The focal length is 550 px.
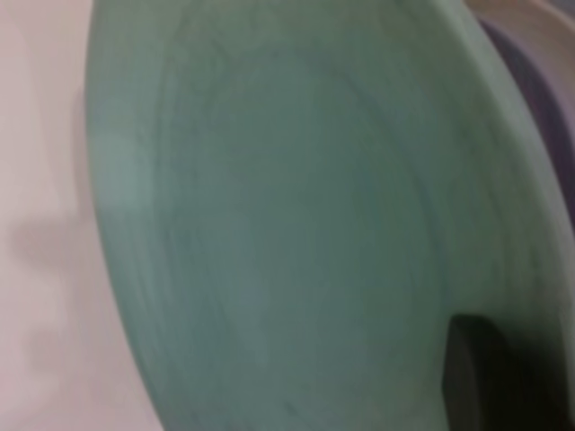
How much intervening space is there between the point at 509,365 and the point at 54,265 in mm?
308

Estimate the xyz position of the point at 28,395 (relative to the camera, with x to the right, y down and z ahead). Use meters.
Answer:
(-0.157, 0.109, 0.340)

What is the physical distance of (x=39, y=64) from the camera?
0.343m

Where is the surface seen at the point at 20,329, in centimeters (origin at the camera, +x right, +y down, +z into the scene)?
(-16.1, 6.8, 33.9)

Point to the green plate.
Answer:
[297,224]

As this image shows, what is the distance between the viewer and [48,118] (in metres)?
0.345

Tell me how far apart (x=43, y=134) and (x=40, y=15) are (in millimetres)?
74

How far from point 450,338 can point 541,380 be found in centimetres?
2.0

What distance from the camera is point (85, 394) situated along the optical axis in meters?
0.355

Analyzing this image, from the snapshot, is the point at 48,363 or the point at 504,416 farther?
the point at 48,363

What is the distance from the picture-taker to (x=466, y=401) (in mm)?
105

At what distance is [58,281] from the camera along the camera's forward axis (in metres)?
0.348

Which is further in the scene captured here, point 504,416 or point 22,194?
point 22,194

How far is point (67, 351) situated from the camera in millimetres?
351

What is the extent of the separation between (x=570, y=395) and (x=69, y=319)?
0.313 m

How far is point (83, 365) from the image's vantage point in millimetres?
355

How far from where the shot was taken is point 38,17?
1.124 ft
